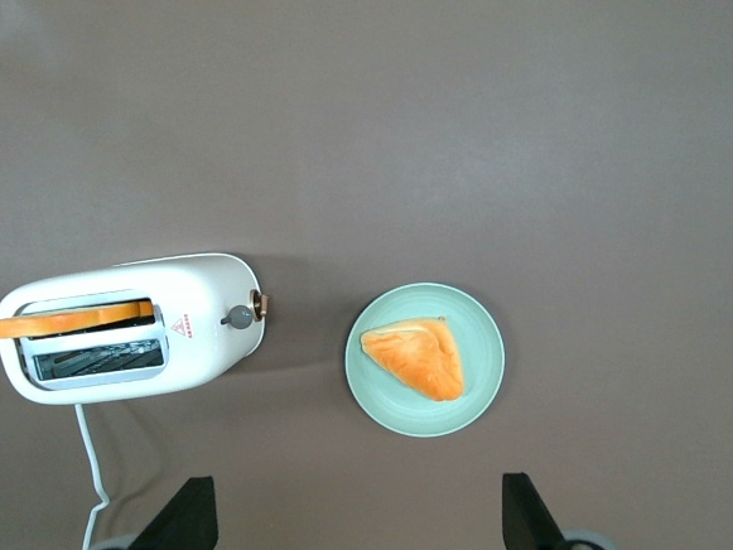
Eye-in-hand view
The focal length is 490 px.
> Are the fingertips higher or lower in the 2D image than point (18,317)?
lower
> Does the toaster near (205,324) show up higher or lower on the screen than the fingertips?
higher
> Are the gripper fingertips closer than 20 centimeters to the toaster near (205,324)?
no
